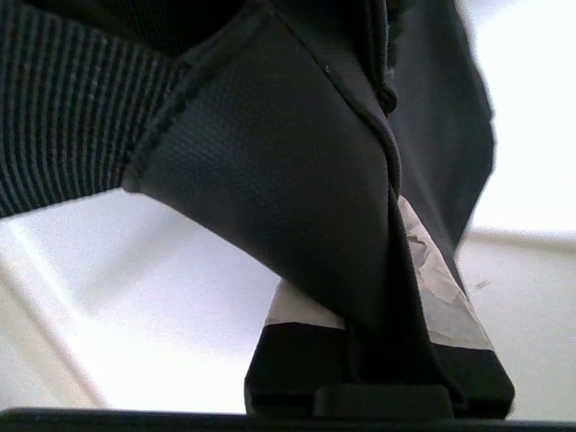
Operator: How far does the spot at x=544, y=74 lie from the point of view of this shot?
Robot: Approximately 39.8 centimeters.
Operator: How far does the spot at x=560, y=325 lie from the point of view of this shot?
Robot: Approximately 37.5 centimeters.
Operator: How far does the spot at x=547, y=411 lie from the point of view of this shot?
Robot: Approximately 30.4 centimeters.
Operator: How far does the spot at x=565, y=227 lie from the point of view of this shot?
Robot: Approximately 46.5 centimeters.
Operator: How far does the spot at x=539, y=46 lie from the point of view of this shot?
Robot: Approximately 38.9 centimeters.
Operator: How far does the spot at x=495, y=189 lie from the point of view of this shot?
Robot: Approximately 49.3 centimeters.
